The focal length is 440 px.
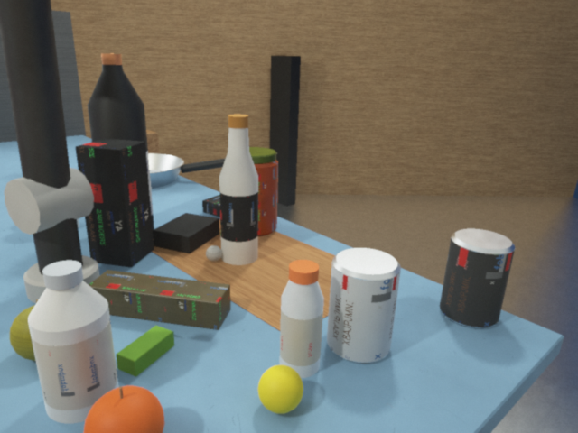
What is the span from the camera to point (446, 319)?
0.572m

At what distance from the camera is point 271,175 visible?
2.561 ft

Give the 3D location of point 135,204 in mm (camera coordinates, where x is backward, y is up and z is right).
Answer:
(-672, 19, -235)

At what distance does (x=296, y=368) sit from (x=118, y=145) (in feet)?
1.357

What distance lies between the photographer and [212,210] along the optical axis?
911 millimetres

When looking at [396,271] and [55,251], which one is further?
[55,251]

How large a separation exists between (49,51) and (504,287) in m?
0.603

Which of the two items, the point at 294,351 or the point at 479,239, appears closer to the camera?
the point at 294,351

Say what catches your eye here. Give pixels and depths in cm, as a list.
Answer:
- block (144, 350): 46.3 cm
- bottle (71, 344): 37.0 cm
- box (117, 200): 64.6 cm

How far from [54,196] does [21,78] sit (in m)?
0.138

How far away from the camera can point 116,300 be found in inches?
21.60

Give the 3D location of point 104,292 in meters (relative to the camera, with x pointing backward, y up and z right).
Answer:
(-0.548, -0.095, -0.230)

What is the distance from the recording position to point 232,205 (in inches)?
26.27

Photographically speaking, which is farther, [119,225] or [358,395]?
[119,225]

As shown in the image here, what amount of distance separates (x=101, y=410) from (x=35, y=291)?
29.4 cm

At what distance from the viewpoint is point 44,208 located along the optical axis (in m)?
0.527

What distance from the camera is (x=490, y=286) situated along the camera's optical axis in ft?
1.737

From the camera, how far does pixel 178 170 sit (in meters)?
1.123
